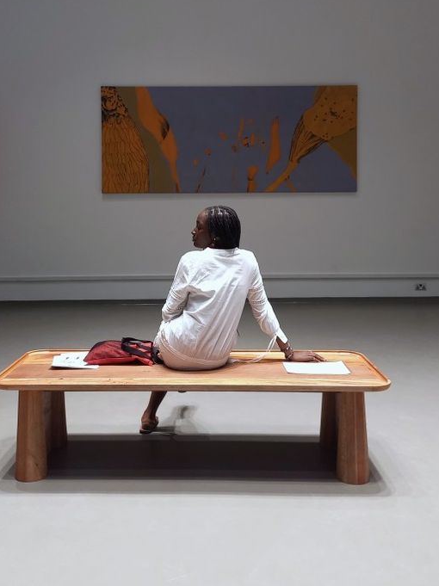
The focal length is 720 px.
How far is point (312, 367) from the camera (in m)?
3.24
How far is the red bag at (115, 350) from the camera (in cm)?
340.4
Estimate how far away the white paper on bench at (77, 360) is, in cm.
334.0
